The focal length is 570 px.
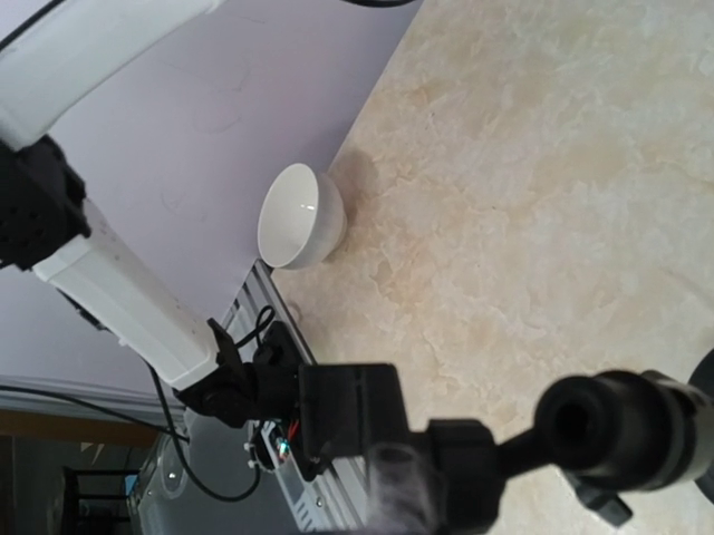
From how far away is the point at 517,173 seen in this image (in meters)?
0.459

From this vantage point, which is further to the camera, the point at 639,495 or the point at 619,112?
the point at 619,112

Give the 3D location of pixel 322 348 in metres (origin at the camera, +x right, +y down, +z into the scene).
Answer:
(-0.031, 0.088, 0.619)

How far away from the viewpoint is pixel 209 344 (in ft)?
1.683

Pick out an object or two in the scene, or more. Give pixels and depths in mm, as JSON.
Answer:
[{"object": "white bowl", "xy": [299, 216], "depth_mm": 653}]

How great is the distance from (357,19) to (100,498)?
2.924 meters

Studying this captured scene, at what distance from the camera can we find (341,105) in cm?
70.5

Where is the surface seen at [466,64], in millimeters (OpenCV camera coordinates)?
(113, -200, 534)

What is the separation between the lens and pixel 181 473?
2.719 ft

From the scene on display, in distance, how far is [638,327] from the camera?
351 mm

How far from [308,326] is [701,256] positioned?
431 millimetres

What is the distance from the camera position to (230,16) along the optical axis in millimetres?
577

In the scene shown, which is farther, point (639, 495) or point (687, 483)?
point (639, 495)

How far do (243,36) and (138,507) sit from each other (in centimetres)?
81.9

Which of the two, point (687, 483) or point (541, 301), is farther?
point (541, 301)

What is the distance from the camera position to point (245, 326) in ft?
2.528

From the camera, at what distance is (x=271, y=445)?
66.1 centimetres

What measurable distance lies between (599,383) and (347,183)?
0.569 m
